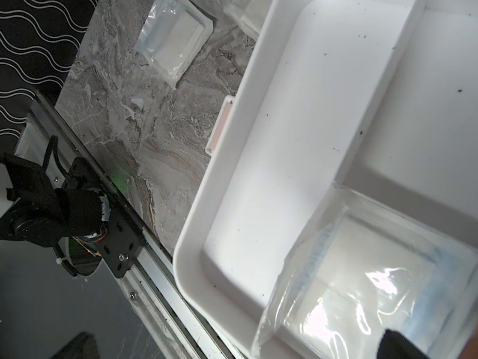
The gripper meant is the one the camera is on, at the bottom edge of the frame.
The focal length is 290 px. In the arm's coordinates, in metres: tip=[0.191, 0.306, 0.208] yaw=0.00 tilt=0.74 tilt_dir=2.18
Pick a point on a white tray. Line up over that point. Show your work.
White tray: at (430, 79)
Where the gripper would land: (314, 293)
Gap right in the picture ≈ 0.066 m
Gap up in the picture ≈ 0.113 m
Picture right, in the arm's axes = (cos(yaw), sin(yaw)) = (cos(0.00), sin(0.00)) = (1.000, 0.000)
Picture up, in the arm's axes = (-sin(yaw), cos(yaw)) = (0.000, 1.000)
Move = gap right * picture right + gap up * picture up = 0.066 * (1.000, 0.000) + 0.113 * (0.000, 1.000) = (0.066, 0.113) m
Goal = tip + move = (0.191, 0.306) + (0.066, 0.113) = (0.257, 0.419) m
Distance to move = sqrt(0.066^2 + 0.113^2) = 0.131 m
Already lined up (within 0.02 m)? 0.131 >= 0.02, so no
